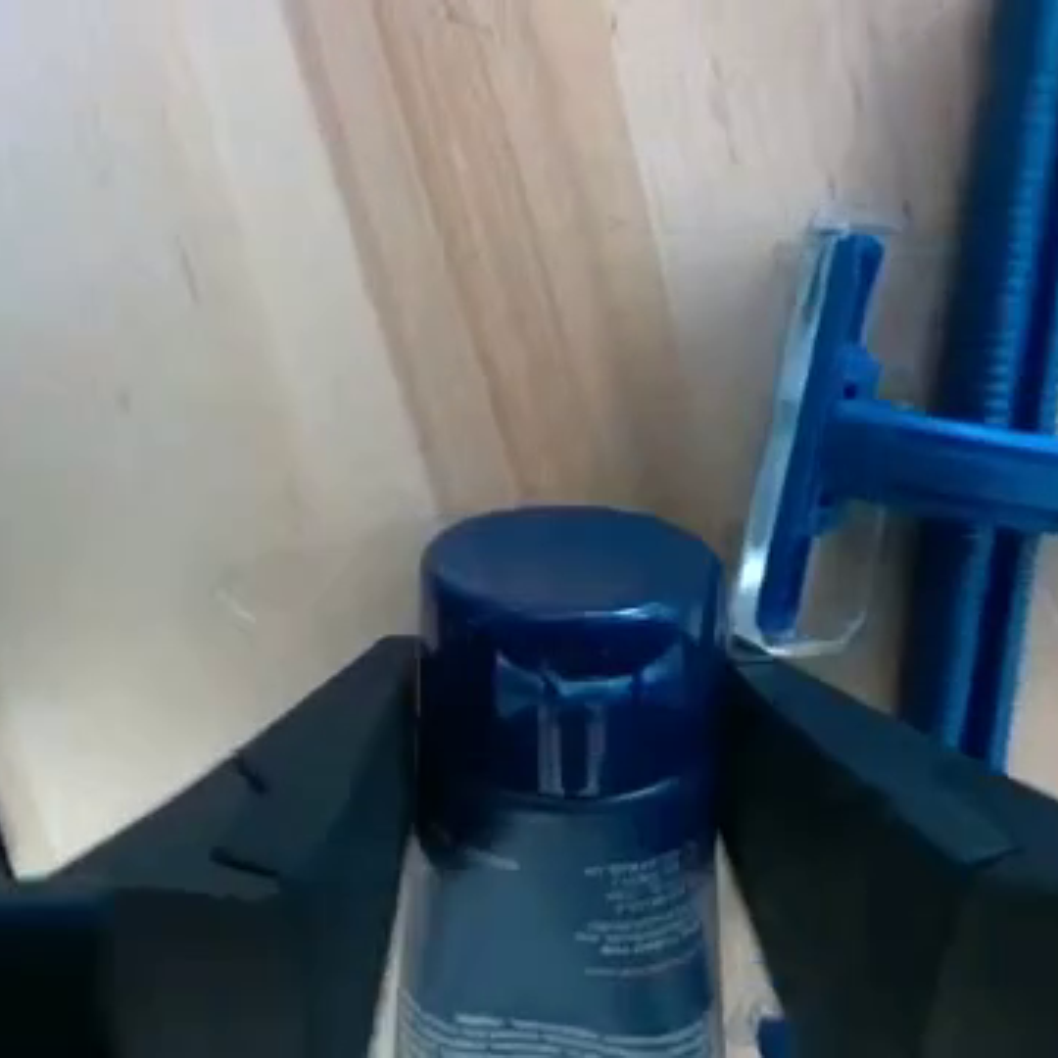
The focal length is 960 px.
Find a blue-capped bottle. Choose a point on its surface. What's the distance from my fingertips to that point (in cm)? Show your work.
Where the fingertips would meet: at (577, 688), depth ~ 10.9 cm
Blue-capped bottle: at (562, 733), depth ~ 7.9 cm
Ahead = object depth - fingertip depth = 7.9 - 10.9 = -3.0 cm
Right of the fingertips ~ -0.4 cm
Down from the fingertips ~ -0.1 cm
Distance = sqrt(ahead**2 + right**2 + down**2) = sqrt((-3.0)**2 + (-0.4)**2 + (-0.1)**2) = 3.0 cm
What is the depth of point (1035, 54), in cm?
9.0
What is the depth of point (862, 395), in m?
0.095
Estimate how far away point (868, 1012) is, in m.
0.071
